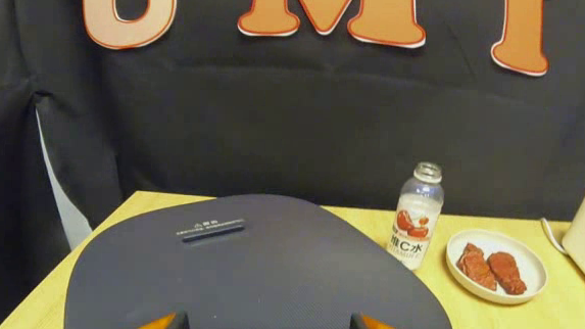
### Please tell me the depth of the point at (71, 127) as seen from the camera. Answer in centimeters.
The camera is 79.8 cm from the point at (71, 127).

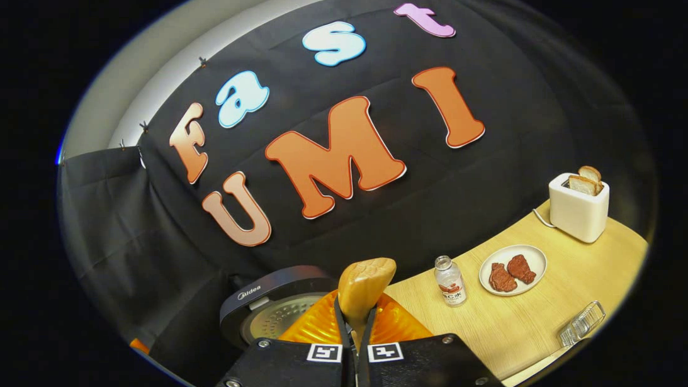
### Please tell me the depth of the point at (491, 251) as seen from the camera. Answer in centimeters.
The camera is 51.2 cm from the point at (491, 251).

